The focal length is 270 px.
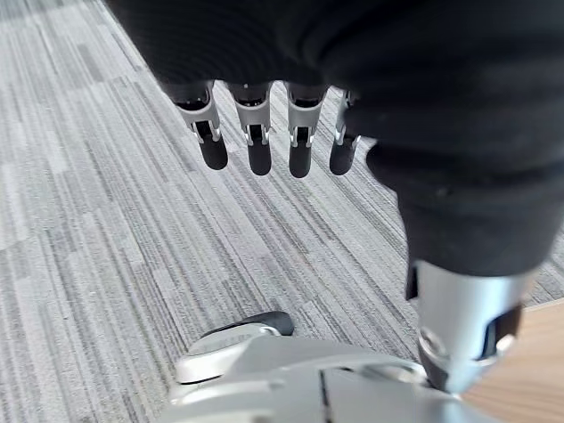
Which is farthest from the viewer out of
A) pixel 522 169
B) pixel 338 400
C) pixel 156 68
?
pixel 338 400

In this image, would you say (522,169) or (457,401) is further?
(457,401)

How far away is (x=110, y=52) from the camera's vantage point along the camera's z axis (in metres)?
0.935

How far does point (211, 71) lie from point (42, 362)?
2.131 feet

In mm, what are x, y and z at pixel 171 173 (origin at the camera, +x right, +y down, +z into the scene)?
(-284, -98, 709)

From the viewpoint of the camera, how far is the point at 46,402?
1.469ft

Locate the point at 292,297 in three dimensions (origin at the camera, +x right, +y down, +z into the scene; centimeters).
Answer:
(2.4, 18.8, 57.6)

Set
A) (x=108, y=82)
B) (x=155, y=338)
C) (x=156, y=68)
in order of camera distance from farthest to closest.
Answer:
1. (x=108, y=82)
2. (x=155, y=338)
3. (x=156, y=68)

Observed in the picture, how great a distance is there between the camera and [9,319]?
1.653 feet

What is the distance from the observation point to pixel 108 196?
0.657 metres

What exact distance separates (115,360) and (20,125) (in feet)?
2.267

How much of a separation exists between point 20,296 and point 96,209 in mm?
215

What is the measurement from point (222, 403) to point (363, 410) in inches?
2.47

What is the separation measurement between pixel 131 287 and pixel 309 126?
558 mm

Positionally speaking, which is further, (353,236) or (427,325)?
(353,236)

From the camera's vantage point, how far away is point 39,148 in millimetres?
713

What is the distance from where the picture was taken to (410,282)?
2.29 inches

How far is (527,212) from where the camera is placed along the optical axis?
0.051 meters

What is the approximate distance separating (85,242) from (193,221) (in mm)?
225

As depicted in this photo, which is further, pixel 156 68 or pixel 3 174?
pixel 3 174

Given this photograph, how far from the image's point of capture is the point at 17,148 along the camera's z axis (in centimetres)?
70.6

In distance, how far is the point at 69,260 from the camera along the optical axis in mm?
572

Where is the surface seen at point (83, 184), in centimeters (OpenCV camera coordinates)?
(-47.7, -6.3, 66.8)
